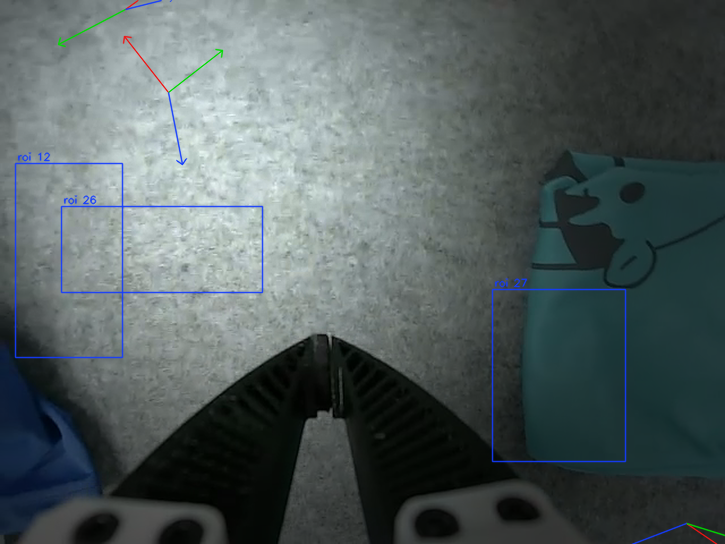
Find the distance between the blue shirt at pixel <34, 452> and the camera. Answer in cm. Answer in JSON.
{"value_cm": 23.9}
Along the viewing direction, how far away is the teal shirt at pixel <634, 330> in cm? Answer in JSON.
{"value_cm": 23.8}
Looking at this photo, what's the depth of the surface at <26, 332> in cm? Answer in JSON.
{"value_cm": 25.1}
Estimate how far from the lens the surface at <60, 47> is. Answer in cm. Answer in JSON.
{"value_cm": 23.2}
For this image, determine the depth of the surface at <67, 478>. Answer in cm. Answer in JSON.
{"value_cm": 24.6}
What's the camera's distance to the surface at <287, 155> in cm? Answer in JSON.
{"value_cm": 24.1}
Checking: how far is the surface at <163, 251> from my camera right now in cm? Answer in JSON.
{"value_cm": 24.6}
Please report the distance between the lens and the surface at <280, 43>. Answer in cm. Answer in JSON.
{"value_cm": 23.5}
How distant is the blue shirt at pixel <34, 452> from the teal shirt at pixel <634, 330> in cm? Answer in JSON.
{"value_cm": 28.3}
